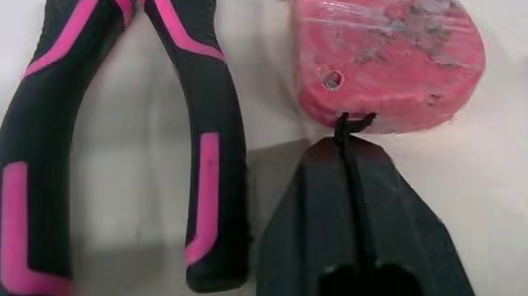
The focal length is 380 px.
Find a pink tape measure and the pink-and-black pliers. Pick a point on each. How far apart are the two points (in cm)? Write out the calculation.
Pink tape measure: pixel (384, 53), depth: about 10.3 cm
Pink-and-black pliers: pixel (211, 110), depth: about 9.2 cm
Offset in the image plane: about 4.6 cm
Depth offset = 10.3 - 9.2 = 1.1 cm
Total distance = sqrt(offset in the image plane^2 + depth offset^2) = sqrt(4.6^2 + 1.1^2) = 4.7 cm
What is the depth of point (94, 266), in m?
0.086
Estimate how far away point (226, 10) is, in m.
0.131
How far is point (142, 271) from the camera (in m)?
0.086
